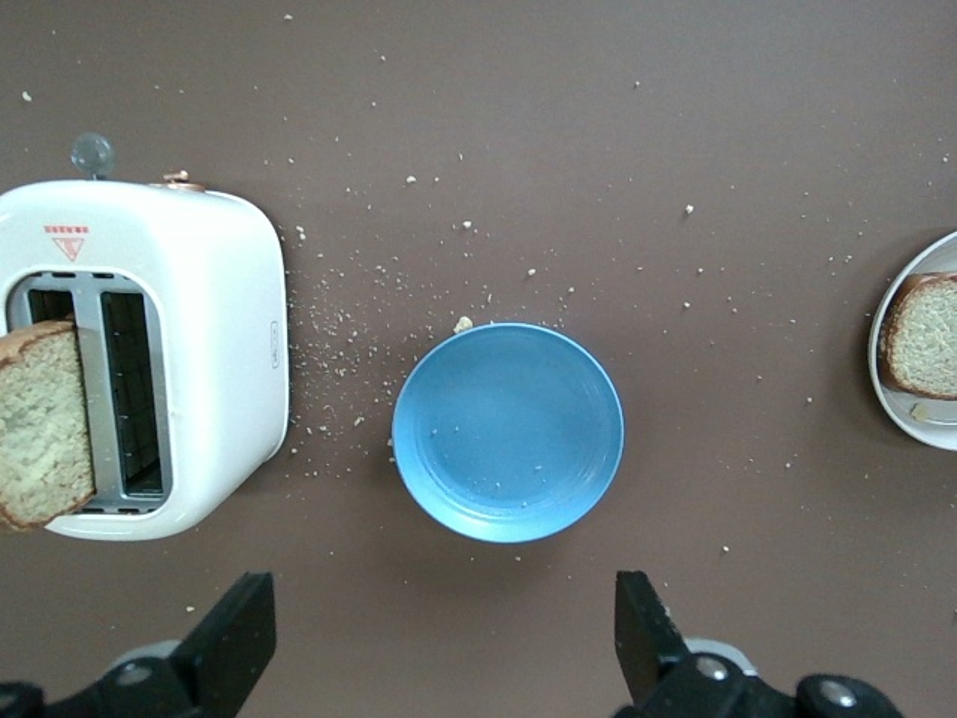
the blue plate located at [510, 425] is the destination; in depth from the camera, the bread slice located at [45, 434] goes farther
Direction to move the gripper sideways, away from the toaster: right.
direction to move the blue plate located at [510, 425] to reach the toaster, left or right: left
The blue plate located at [510, 425] sits, compared with the bread slice, to the right in the photo.
toward the toaster, the camera-relative depth direction for the blue plate located at [510, 425]: closer
Vertical direction in the photo, the toaster to the bread slice: down.
Sliding the blue plate located at [510, 425] over to the toaster would move it in the image in this vertical direction: up.
